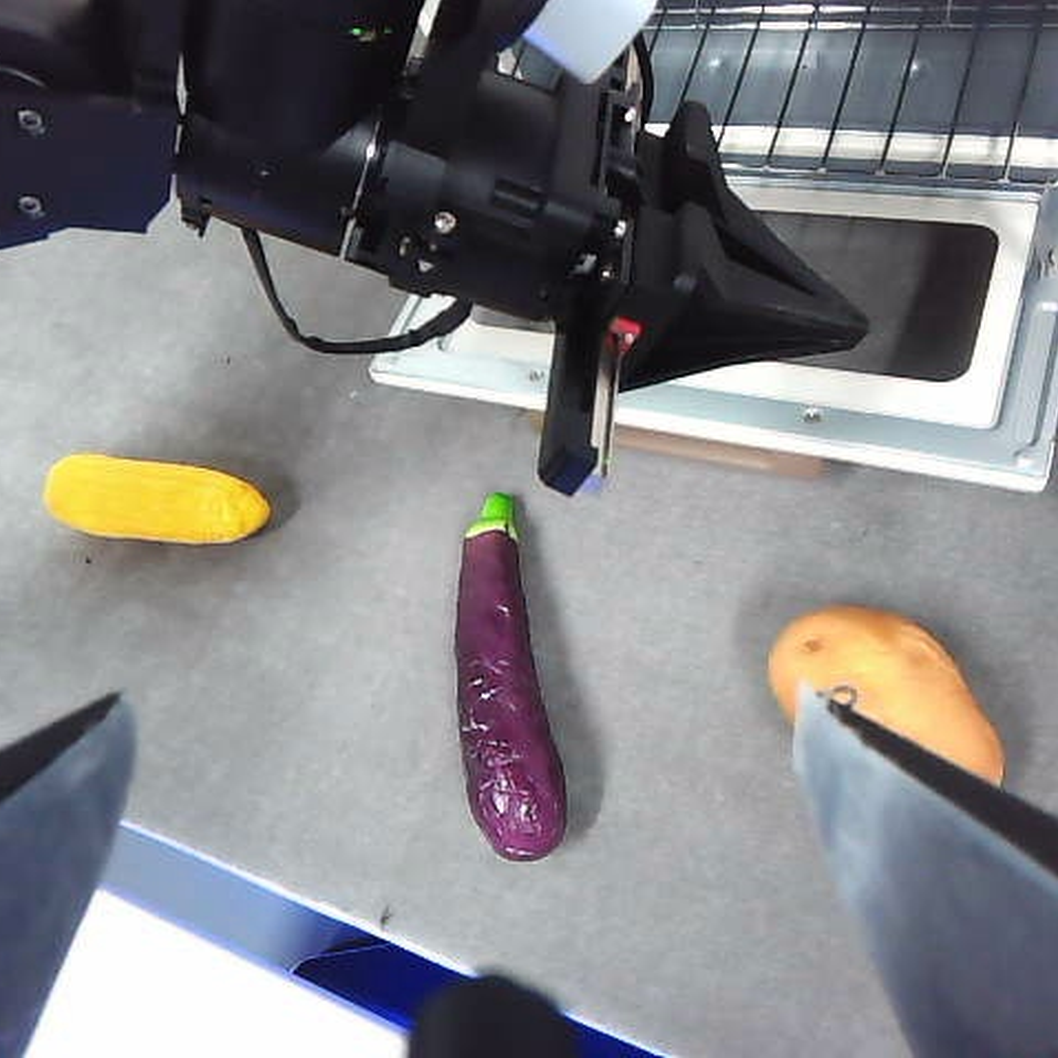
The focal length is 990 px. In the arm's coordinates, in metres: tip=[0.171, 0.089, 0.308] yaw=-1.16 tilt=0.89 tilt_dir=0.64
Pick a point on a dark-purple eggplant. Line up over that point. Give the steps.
Dark-purple eggplant: pixel (504, 685)
Spot straight below the gripper: (678, 941)
Gap right in the image ≈ -0.059 m
Gap up in the image ≈ 0.095 m
Image right, in the arm's axes = (cos(yaw), sin(yaw)) = (cos(-1.16), sin(-1.16)) = (0.399, -0.917)
Image up, in the arm's axes = (-sin(yaw), cos(yaw)) = (0.917, 0.399)
Move = gap right · image right + gap up · image up = -0.059 · (0.399, -0.917) + 0.095 · (0.917, 0.399) = (0.064, 0.092) m
Target = tip + move = (0.171, 0.089) + (0.064, 0.092) = (0.235, 0.181) m
Length of the move = √(0.064² + 0.092²) = 0.112 m
Lined up already (within 0.02 m)? 0.112 ≥ 0.02, so no
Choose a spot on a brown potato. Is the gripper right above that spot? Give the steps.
Brown potato: pixel (880, 685)
Spot straight below the gripper: (678, 941)
Gap right in the image ≈ 0.083 m
Gap up in the image ≈ 0.076 m
Image right, in the arm's axes = (cos(yaw), sin(yaw)) = (cos(-1.16), sin(-1.16)) = (0.399, -0.917)
Image up, in the arm's axes = (-sin(yaw), cos(yaw)) = (0.917, 0.399)
Move = gap right · image right + gap up · image up = 0.083 · (0.399, -0.917) + 0.076 · (0.917, 0.399) = (0.103, -0.046) m
Target = tip + move = (0.171, 0.089) + (0.103, -0.046) = (0.274, 0.043) m
Length of the move = √(0.103² + (-0.046)²) = 0.113 m
Lined up (within 0.02 m)? 0.113 ≥ 0.02, so no
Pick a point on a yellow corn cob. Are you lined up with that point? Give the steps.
Yellow corn cob: pixel (155, 498)
Spot straight below the gripper: (678, 941)
Gap right in the image ≈ -0.239 m
Gap up in the image ≈ 0.209 m
Image right, in the arm's axes = (cos(yaw), sin(yaw)) = (cos(-1.16), sin(-1.16)) = (0.399, -0.917)
Image up, in the arm's axes = (-sin(yaw), cos(yaw)) = (0.917, 0.399)
Move = gap right · image right + gap up · image up = -0.239 · (0.399, -0.917) + 0.209 · (0.917, 0.399) = (0.096, 0.303) m
Target = tip + move = (0.171, 0.089) + (0.096, 0.303) = (0.267, 0.392) m
Length of the move = √(0.096² + 0.303²) = 0.318 m
Lined up (within 0.02 m)? 0.318 ≥ 0.02, so no
